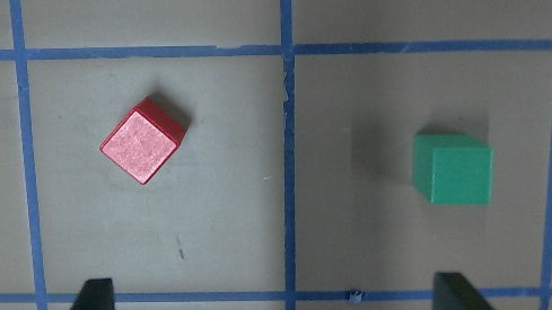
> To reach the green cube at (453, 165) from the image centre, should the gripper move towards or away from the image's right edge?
Towards
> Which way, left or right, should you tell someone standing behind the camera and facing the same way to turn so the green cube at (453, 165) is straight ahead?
Right
